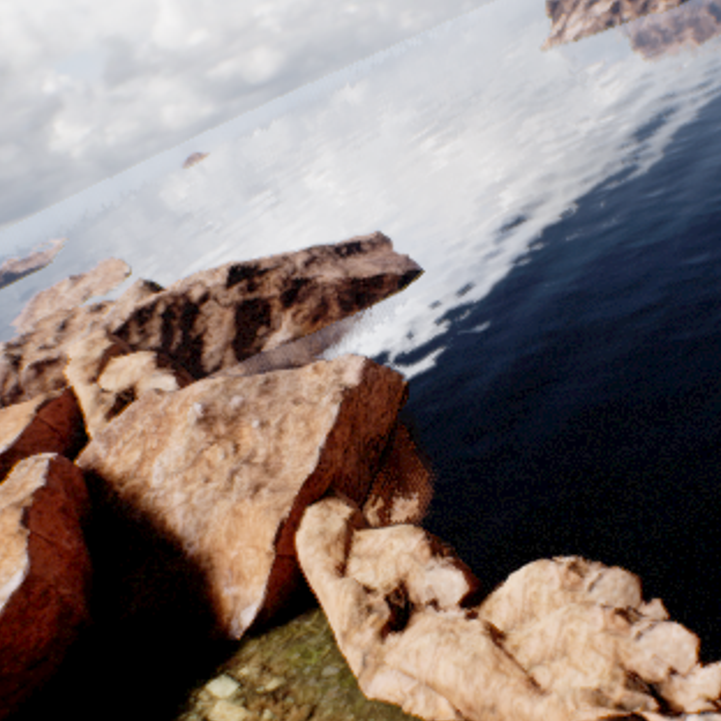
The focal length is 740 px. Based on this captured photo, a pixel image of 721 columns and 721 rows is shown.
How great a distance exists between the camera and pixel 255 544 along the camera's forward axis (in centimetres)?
4518

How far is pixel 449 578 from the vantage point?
3812 cm

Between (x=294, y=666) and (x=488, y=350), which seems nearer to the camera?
(x=294, y=666)

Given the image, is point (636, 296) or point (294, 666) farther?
point (636, 296)

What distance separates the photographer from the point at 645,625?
1196 inches

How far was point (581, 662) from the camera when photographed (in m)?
29.7

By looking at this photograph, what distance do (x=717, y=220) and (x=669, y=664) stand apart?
5165 centimetres

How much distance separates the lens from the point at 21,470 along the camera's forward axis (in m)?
60.1

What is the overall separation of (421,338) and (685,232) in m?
26.9

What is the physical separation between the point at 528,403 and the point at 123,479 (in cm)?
3303

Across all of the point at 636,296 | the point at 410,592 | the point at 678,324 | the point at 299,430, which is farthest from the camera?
the point at 636,296

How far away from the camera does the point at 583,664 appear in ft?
97.1

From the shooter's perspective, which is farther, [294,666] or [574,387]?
[574,387]

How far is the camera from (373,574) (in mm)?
39515

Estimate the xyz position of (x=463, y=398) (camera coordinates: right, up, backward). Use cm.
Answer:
(851, -334, -5951)

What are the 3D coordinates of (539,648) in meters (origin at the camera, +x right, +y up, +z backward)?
(8.00, -12.86, -31.29)

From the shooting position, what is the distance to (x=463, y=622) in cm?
3402

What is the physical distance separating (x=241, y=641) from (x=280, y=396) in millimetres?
20437

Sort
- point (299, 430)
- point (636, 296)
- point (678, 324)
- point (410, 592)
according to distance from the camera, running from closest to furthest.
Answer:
point (410, 592) → point (299, 430) → point (678, 324) → point (636, 296)

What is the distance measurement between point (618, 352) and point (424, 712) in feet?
111

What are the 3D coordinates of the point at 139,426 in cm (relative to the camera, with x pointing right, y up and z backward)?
(-1829, -587, -6337)

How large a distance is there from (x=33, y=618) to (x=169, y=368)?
129ft

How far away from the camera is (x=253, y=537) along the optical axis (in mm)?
45576
